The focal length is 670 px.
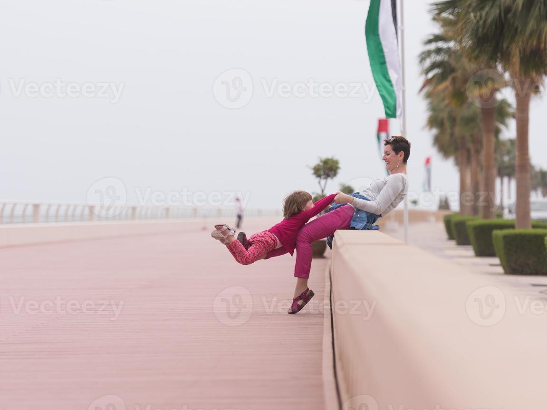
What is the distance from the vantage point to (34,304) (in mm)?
7659

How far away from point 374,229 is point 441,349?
17.4ft

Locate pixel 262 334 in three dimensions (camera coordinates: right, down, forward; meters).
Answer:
(-0.10, 1.10, 5.74)

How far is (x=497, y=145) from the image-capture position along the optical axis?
38509 millimetres

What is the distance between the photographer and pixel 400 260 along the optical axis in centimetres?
332

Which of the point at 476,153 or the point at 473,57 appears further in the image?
the point at 476,153

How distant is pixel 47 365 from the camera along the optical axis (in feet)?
15.1

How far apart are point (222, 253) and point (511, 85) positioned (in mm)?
9502

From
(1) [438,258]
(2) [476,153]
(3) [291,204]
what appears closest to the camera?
(1) [438,258]

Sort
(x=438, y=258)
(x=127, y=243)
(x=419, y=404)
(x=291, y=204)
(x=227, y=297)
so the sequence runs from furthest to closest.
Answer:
(x=127, y=243) → (x=227, y=297) → (x=291, y=204) → (x=438, y=258) → (x=419, y=404)

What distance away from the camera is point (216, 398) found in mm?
3803

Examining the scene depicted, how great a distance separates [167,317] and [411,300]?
494cm

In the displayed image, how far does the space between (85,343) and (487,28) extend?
1058 centimetres

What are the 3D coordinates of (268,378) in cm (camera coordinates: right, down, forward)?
(-3, 110, 425)

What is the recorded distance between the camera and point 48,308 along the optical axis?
7.35 meters

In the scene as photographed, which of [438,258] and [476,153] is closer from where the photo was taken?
[438,258]

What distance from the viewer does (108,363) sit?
4650 mm

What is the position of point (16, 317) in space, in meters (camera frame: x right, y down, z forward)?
(-2.60, 1.14, 6.77)

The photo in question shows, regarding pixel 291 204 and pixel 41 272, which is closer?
pixel 291 204

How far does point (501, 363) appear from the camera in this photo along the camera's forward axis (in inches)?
54.7

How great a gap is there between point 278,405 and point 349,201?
115 inches

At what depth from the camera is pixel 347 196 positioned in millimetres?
6248

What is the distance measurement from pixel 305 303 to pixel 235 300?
1.51m
